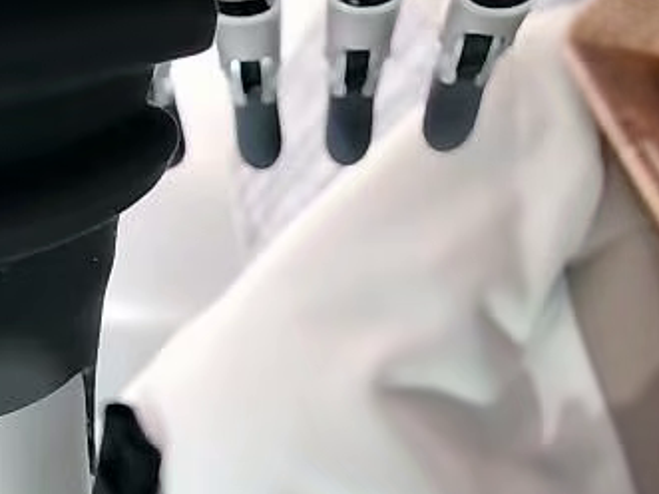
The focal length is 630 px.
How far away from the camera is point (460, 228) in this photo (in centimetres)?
43.1

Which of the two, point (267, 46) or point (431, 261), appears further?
point (431, 261)

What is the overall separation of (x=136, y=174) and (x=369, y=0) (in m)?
0.090

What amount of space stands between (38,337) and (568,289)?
0.427 metres

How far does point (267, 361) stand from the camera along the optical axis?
402mm

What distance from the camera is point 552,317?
1.424ft

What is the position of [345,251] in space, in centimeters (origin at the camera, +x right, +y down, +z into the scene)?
(1.2, 0.4, 42.9)

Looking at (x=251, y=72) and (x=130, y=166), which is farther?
(x=251, y=72)

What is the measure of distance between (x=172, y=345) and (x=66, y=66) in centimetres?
45.9

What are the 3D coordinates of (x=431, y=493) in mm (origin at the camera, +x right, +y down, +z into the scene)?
(58, 139, 351)

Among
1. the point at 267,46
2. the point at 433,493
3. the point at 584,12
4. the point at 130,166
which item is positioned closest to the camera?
the point at 130,166

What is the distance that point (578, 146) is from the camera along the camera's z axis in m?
0.461

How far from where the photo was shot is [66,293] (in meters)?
0.061

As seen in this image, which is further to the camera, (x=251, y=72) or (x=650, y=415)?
(x=650, y=415)

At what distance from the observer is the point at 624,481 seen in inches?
14.59

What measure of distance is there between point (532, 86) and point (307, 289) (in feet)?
0.723

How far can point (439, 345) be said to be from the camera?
1.287 feet

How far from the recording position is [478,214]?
0.438 metres

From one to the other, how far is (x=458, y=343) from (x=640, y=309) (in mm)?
113

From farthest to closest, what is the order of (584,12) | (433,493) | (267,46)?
(584,12), (433,493), (267,46)

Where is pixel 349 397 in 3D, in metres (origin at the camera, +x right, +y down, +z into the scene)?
(0.013, 0.090, 0.373)

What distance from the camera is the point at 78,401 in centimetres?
6.8
